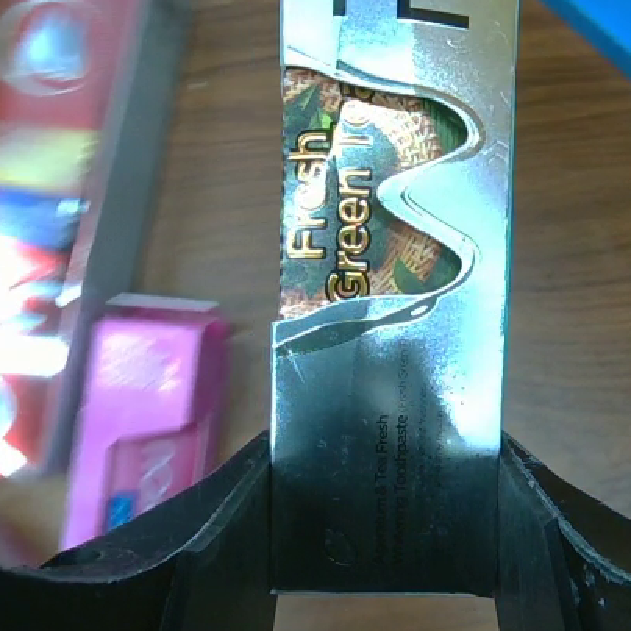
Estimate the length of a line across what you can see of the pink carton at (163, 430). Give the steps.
Actual span ≈ 4.8 cm
Edge pixels: (80, 418), (218, 438)
Span in pixels = sqrt((218 - 80)^2 + (438 - 418)^2) = 139 px
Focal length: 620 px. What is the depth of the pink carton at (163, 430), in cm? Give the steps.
Distance from the camera = focal length * actual span / span in pixels = 620 * 4.8 / 139 = 21.4 cm
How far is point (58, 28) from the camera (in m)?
0.206
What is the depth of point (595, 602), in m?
0.070
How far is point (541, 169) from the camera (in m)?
0.252
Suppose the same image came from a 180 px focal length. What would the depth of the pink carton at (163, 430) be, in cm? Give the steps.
Distance from the camera = focal length * actual span / span in pixels = 180 * 4.8 / 139 = 6.2 cm
